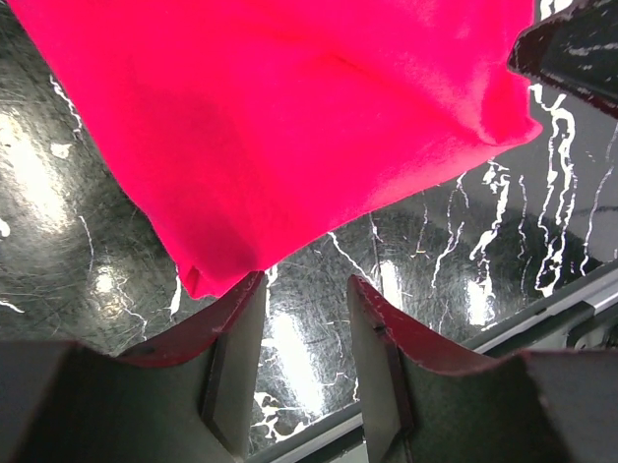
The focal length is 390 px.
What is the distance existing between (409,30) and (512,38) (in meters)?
0.059

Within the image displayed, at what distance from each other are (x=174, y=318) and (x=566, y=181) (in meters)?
0.245

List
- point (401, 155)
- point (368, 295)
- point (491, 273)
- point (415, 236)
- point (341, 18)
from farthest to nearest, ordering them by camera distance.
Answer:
1. point (491, 273)
2. point (415, 236)
3. point (401, 155)
4. point (341, 18)
5. point (368, 295)

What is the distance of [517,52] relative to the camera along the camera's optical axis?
0.121m

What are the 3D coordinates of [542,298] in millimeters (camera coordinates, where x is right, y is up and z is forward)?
(176, -50, 285)

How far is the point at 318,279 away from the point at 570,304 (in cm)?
23.7

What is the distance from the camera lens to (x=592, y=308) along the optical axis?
0.322m

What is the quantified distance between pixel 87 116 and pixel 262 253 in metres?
0.078

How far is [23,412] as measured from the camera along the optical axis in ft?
0.099

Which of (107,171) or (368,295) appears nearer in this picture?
(368,295)

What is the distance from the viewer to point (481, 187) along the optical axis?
21.4cm

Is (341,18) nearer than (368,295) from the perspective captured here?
No

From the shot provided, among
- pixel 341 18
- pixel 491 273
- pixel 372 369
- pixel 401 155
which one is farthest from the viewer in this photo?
pixel 491 273

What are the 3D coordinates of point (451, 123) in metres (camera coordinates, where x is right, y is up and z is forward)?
(0.063, 0.048, 0.169)

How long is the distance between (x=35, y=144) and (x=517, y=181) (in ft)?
0.765

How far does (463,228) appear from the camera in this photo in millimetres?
221

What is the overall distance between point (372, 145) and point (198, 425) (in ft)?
0.417

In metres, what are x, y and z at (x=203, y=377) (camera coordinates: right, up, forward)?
(-0.017, -0.024, 0.062)

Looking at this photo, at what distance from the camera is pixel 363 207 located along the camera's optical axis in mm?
167

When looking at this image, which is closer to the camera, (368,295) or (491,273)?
(368,295)

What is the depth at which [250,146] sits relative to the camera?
0.471ft

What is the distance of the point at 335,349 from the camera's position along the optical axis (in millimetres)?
218

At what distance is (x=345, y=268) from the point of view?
19.8 centimetres
